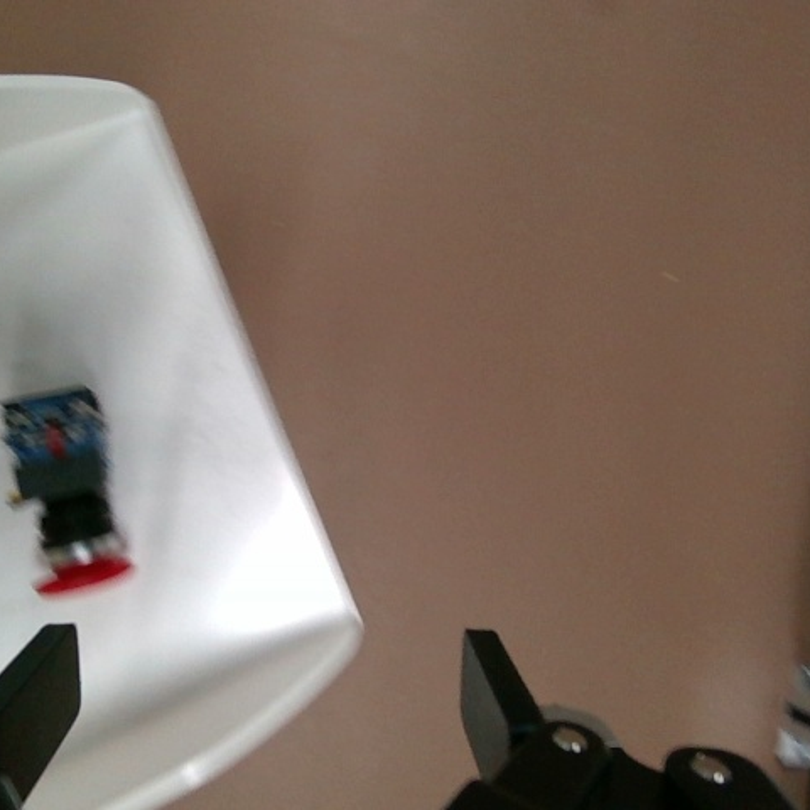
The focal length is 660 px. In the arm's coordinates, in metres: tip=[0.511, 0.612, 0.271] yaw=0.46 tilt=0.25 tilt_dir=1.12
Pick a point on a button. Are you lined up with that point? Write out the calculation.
Button: at (64, 490)
Going straight down, the gripper lands at: (234, 548)
Gap right in the picture: about -0.073 m
Gap up in the picture: about 0.029 m
Picture right, in the arm's axes = (cos(yaw), sin(yaw)) = (cos(0.46), sin(0.46)) = (0.896, 0.444)
Picture up, in the arm's axes = (-sin(yaw), cos(yaw)) = (-0.444, 0.896)
Move = gap right * picture right + gap up * picture up = -0.073 * (0.896, 0.444) + 0.029 * (-0.444, 0.896) = (-0.078, -0.006) m
New position = tip + move = (0.511, 0.612) + (-0.078, -0.006) = (0.433, 0.606) m
Length of the move = sqrt((-0.078)^2 + (-0.006)^2) = 0.078 m
Lined up (within 0.02 m)? 0.078 >= 0.02, so no
